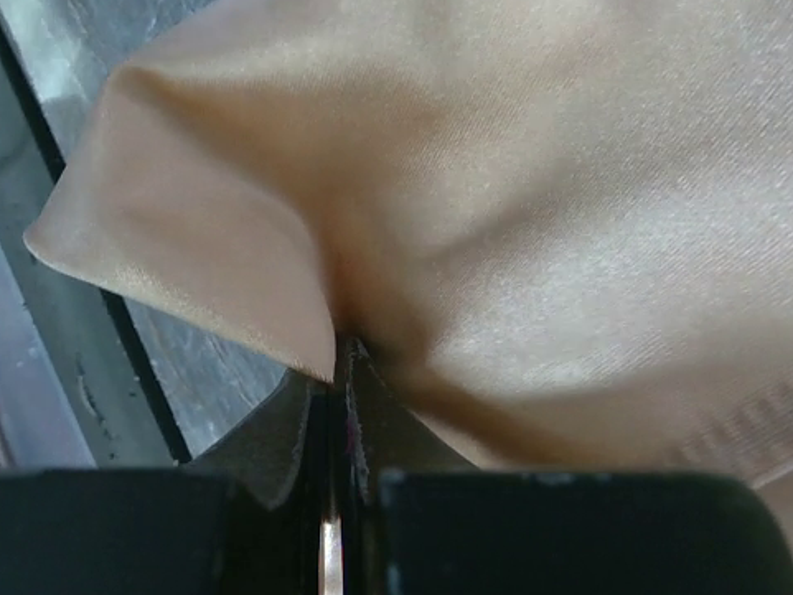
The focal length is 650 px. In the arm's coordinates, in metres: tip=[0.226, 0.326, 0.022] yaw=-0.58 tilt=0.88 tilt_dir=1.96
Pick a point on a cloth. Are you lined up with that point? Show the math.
Cloth: at (530, 134)
Spot straight below the gripper: (367, 335)
Error right in the image ≈ 0.041 m
Error up in the image ≈ 0.057 m
Image right, in the arm's axes = (cos(yaw), sin(yaw)) = (cos(-0.58), sin(-0.58)) = (0.836, -0.548)
Image up, in the arm's axes = (-sin(yaw), cos(yaw)) = (0.548, 0.836)
Move = error right × image right + error up × image up = 0.041 × (0.836, -0.548) + 0.057 × (0.548, 0.836) = (0.066, 0.025) m
Goal = tip + move = (0.226, 0.326) + (0.066, 0.025) = (0.292, 0.351) m
Length of the move = √(0.066² + 0.025²) = 0.071 m
Lined up (within 0.02 m)? 0.071 ≥ 0.02, so no
